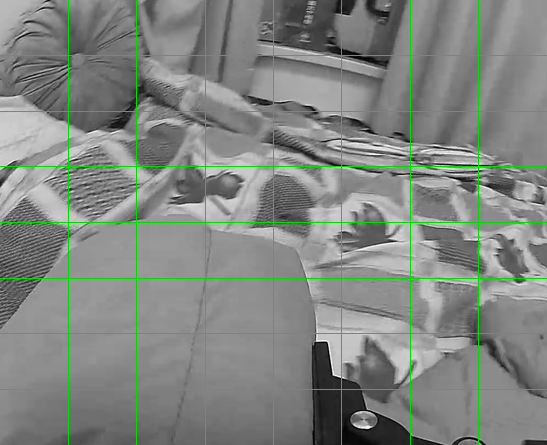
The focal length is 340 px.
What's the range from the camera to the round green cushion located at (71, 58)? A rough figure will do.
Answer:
60cm
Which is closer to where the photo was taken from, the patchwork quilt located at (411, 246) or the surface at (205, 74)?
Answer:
the patchwork quilt located at (411, 246)
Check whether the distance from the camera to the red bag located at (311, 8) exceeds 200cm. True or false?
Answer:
false
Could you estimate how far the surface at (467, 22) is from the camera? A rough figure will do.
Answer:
67cm
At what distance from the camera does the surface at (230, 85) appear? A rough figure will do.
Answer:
96cm
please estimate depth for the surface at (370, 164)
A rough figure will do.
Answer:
68cm
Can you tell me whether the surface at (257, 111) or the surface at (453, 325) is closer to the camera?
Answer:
the surface at (453, 325)
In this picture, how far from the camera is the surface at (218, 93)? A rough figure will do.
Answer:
68cm
